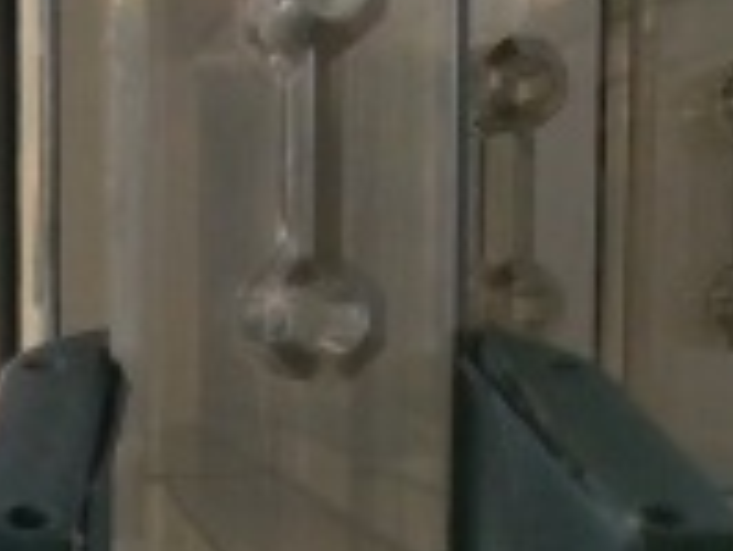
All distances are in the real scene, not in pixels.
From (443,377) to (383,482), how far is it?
0.010 meters

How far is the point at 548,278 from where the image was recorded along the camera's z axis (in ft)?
0.461

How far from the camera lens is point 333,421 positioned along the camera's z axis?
0.100m

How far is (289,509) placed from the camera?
99mm

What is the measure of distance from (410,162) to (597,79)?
2.18 inches

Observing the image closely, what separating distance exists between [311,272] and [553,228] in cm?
5.3

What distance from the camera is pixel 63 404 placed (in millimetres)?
90

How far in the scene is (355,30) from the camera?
0.331ft

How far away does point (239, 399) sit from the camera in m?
0.098

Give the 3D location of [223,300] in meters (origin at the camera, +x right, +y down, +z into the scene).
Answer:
(-0.012, 0.002, 0.098)

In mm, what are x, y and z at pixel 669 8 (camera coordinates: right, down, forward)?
(36, -32, 155)

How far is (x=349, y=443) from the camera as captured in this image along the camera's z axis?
0.331 ft

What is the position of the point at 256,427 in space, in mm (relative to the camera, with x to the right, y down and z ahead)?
(-9, 13, 99)

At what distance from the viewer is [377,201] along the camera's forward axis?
102 millimetres

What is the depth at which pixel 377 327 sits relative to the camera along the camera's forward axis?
0.101 metres
